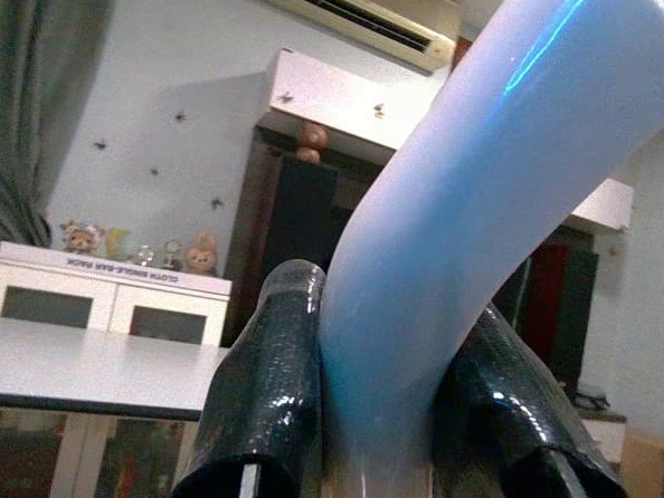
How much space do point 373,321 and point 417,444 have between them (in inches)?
0.89

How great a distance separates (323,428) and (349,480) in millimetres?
11

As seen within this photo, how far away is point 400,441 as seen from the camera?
0.223 feet

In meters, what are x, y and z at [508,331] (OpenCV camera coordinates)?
(0.028, 0.013, 0.072)

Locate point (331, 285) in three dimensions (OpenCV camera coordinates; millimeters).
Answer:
(0, 5, 66)

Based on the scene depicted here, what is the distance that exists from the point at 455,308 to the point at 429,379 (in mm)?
12

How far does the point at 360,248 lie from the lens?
0.204ft

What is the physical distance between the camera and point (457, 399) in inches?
2.47

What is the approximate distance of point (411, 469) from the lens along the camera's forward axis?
0.230 feet

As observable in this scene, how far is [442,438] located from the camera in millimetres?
67

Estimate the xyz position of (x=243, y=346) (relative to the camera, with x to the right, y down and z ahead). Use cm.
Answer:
(-1.3, 1.4, 6.7)

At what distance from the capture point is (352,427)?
66mm

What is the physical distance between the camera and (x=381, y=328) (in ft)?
0.202

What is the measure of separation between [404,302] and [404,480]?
3.1 cm

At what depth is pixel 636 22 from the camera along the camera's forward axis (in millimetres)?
66

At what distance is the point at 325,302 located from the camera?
67mm
